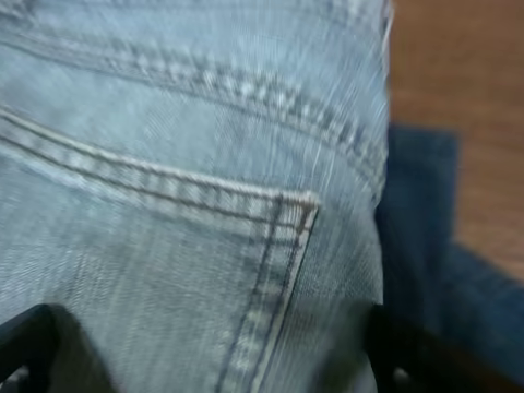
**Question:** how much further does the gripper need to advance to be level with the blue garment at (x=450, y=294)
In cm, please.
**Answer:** 3.8

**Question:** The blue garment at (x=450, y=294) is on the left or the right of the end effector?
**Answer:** right

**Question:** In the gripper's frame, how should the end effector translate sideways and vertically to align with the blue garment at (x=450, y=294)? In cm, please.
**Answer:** right: 9.4, down: 2.4

